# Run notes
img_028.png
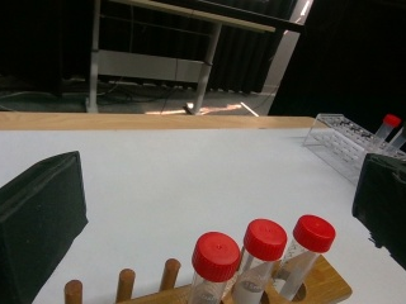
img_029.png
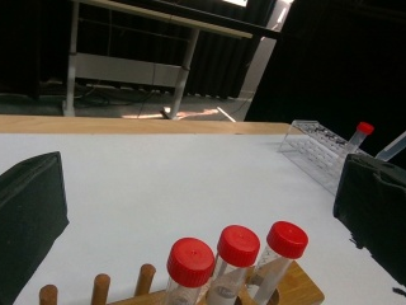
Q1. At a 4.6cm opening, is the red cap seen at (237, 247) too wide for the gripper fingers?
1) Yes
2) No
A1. 2

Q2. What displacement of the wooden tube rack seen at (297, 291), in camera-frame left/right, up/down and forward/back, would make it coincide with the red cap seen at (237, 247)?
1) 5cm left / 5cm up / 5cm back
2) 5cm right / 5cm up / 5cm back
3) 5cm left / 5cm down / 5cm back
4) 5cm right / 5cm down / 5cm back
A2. 1

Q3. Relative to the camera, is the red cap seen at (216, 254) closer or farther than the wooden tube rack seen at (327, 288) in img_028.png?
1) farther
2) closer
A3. 2

